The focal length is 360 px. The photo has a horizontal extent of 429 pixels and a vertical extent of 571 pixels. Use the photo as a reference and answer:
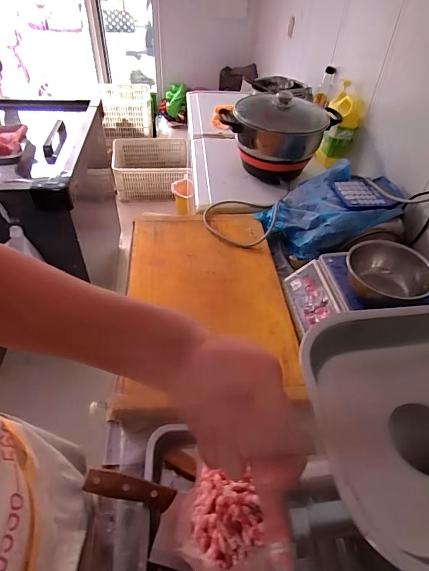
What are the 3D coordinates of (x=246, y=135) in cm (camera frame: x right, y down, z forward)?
(10.1, -47.3, 115.2)

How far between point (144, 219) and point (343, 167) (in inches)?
22.24

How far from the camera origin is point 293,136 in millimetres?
1096

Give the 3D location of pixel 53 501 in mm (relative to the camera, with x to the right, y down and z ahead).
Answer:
(-239, 320, 541)

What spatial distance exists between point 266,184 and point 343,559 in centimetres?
104.7

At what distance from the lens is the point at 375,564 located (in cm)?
50.1

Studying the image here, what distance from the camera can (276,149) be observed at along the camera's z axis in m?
1.161

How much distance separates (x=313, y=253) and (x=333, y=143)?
600 millimetres

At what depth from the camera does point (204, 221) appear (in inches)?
41.31

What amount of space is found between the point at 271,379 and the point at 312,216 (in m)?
0.745

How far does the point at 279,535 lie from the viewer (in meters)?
0.277

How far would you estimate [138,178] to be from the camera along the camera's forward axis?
259.2cm

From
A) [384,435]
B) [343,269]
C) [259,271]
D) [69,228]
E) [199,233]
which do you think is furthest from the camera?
[69,228]

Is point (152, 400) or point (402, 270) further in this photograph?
point (402, 270)

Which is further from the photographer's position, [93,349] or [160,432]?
[160,432]

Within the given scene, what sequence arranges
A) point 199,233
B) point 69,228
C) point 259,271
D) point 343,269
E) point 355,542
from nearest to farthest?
point 355,542 → point 343,269 → point 259,271 → point 199,233 → point 69,228

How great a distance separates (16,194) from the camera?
3.775 feet

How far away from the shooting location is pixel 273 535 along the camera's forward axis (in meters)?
0.277

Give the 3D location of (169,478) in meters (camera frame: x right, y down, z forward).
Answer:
(-0.074, 0.322, 0.608)

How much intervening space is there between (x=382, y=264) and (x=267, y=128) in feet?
1.918

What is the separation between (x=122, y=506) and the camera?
556 millimetres

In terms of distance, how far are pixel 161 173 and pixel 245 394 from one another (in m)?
2.526
